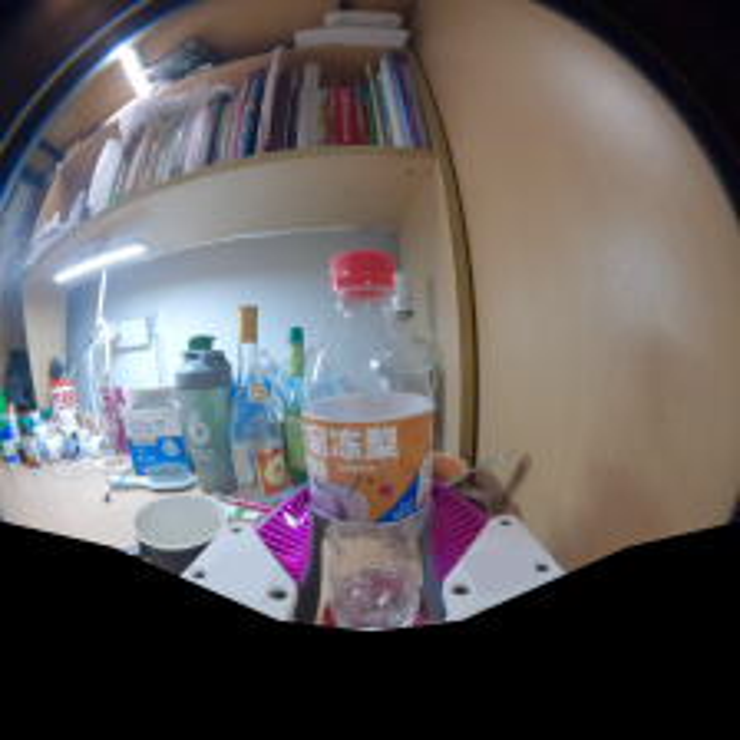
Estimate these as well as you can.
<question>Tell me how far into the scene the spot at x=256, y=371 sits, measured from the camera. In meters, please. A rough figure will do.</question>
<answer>It's 0.38m away.</answer>
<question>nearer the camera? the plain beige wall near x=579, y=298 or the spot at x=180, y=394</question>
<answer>That would be the plain beige wall near x=579, y=298.</answer>
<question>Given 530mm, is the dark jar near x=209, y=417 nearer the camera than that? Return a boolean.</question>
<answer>true</answer>
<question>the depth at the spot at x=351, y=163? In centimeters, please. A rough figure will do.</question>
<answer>Approximately 32cm.</answer>
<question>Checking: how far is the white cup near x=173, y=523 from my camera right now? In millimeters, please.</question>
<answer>The white cup near x=173, y=523 sits about 158mm away.</answer>
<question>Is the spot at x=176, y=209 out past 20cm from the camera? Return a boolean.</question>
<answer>true</answer>
